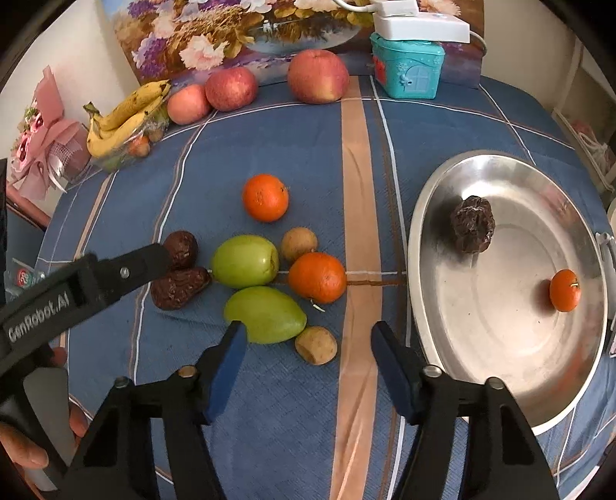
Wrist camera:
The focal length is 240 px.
distance camera to the spot at pixel (222, 300) - 18 centimetres.
the spot at pixel (505, 330) / the spot at pixel (170, 354) distance - 27 centimetres.
nearer to lens (the spot at pixel (170, 354) / the spot at pixel (505, 330)) - The spot at pixel (505, 330).
farther from camera (the spot at pixel (250, 103) vs the spot at pixel (149, 370)) - The spot at pixel (250, 103).
distance between the spot at pixel (472, 110) and the spot at pixel (222, 300) - 37 centimetres.
camera-to-spot at pixel (472, 110) distance - 20 centimetres.
the spot at pixel (109, 338) depth value - 19 centimetres.
